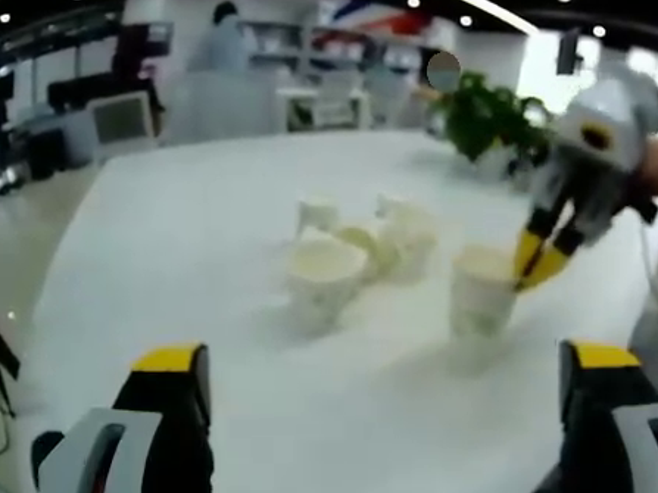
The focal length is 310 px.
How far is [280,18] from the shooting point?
4011 millimetres

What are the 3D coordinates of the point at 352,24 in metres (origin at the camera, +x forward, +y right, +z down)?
(4.497, 0.279, -3.860)

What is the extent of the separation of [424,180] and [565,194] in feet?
1.912

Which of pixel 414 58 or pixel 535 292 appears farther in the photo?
pixel 414 58

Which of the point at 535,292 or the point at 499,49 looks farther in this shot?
the point at 499,49

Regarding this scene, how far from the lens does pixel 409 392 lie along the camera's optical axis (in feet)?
0.877

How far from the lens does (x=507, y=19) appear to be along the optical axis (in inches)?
149.04

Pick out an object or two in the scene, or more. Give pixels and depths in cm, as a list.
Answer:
- white table (242, 220): 54.3 cm
- pale paper cups (323, 278): 28.7 cm

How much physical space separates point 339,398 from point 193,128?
3.449 ft

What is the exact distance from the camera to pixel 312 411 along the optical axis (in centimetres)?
25.1

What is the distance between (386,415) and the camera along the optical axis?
247mm

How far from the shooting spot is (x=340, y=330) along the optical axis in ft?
1.106

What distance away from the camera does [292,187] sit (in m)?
0.681

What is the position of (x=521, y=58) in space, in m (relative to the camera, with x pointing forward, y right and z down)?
(4.228, 3.487, -3.469)

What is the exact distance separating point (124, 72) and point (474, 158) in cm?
266.5

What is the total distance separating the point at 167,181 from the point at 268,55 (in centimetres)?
458.6

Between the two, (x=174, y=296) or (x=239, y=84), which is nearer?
(x=174, y=296)

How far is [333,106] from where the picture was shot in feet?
9.122
